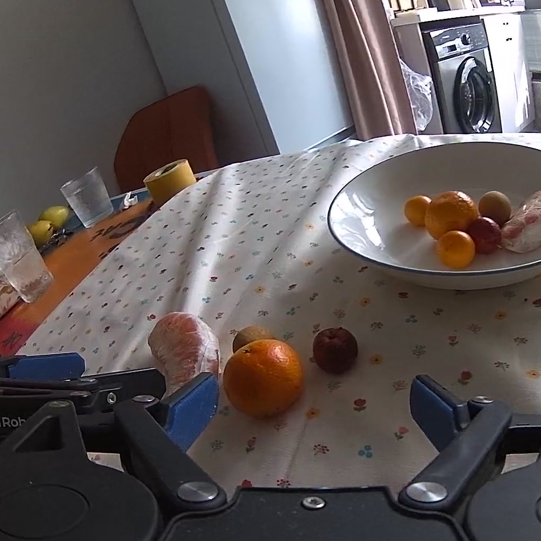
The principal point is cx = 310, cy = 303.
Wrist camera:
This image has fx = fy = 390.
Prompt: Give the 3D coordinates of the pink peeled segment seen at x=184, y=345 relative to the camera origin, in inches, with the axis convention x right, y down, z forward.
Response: (-3.3, 1.5, 9.7)

